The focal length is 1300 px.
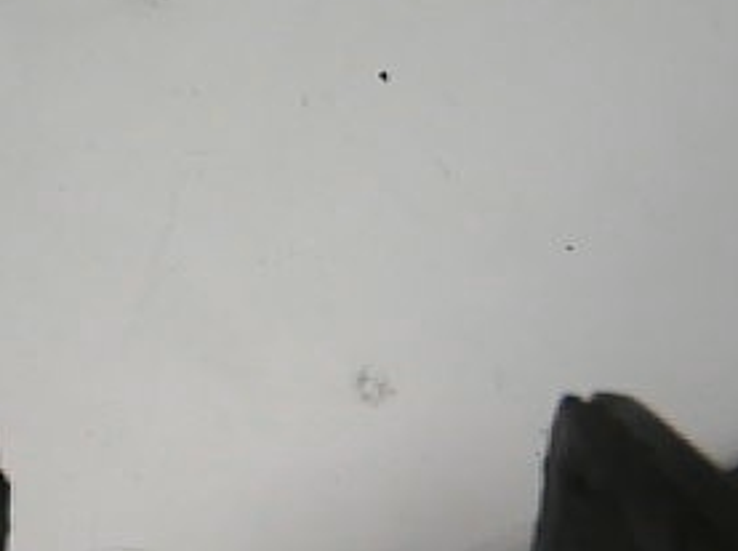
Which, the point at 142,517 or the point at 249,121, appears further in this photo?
the point at 249,121

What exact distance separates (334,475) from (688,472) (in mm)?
224

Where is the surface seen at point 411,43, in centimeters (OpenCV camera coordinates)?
(1.1, -6.1, 34.2)

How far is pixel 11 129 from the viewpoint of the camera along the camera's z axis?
331 mm

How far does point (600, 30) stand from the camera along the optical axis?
34.6 centimetres

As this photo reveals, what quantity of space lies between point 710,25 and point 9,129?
0.186 meters

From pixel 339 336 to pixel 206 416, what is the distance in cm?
3.8

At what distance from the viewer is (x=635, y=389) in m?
0.327

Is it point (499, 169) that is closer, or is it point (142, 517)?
point (142, 517)

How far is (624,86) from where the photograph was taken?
34.4 centimetres

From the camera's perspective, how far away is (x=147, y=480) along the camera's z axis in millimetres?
315

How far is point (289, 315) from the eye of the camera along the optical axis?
12.82 inches

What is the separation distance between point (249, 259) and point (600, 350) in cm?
9.0

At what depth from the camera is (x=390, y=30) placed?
0.343 m

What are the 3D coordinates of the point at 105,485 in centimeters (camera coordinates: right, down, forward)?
(-6.3, 5.0, 31.4)

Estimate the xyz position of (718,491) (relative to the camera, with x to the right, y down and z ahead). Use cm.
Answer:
(2.5, 1.5, 9.7)

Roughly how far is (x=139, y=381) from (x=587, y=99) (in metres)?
0.136

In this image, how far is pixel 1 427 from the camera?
0.315m

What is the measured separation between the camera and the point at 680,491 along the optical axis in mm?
97

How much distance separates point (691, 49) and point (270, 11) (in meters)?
0.111

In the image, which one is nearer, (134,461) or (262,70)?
(134,461)
